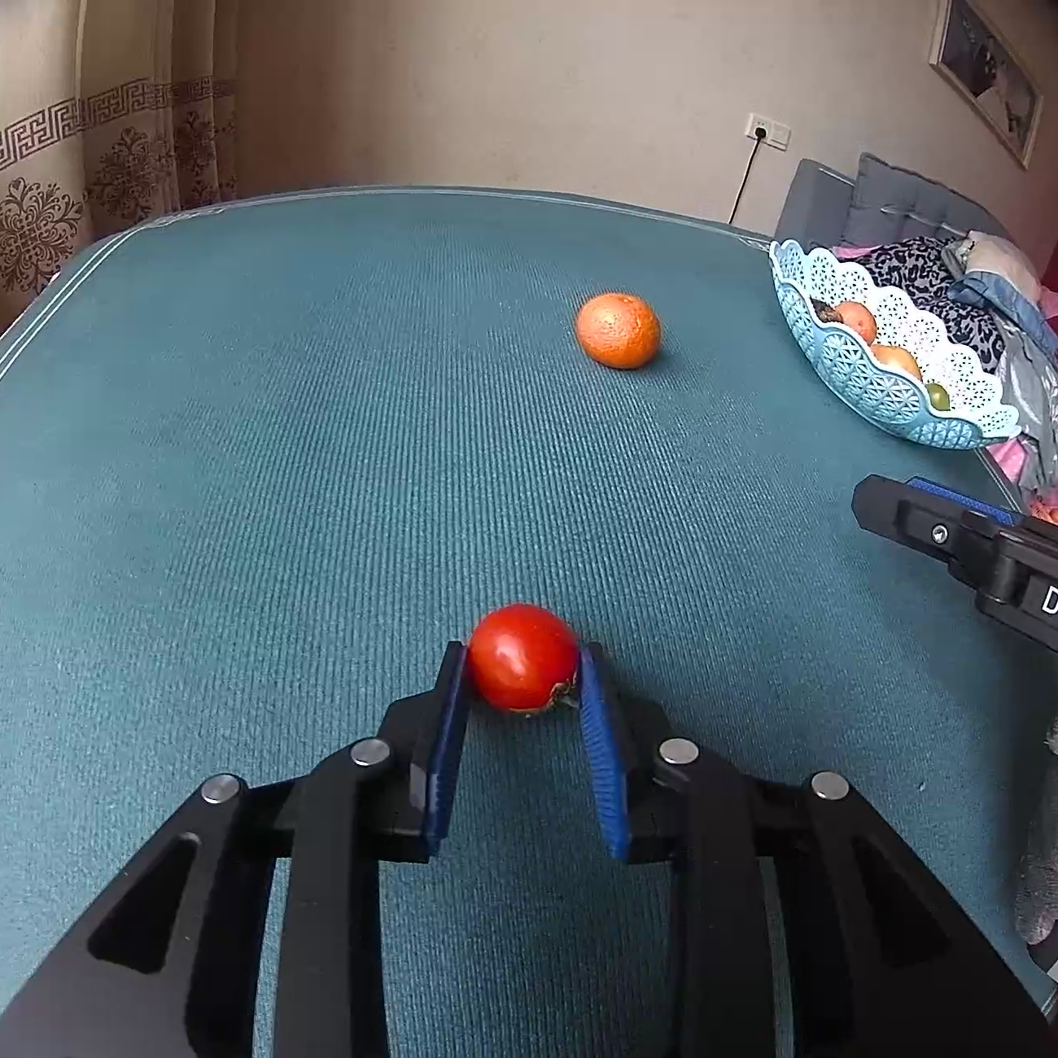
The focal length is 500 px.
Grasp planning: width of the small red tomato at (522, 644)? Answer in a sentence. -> From the image, the width of the small red tomato at (522, 644) is estimated at 27 millimeters.
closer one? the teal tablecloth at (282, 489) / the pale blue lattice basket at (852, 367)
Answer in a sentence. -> Of the teal tablecloth at (282, 489) and the pale blue lattice basket at (852, 367), the shallower in depth is the teal tablecloth.
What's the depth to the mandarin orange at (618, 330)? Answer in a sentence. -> Seen from the camera, the mandarin orange at (618, 330) lies at a depth of 211 millimeters.
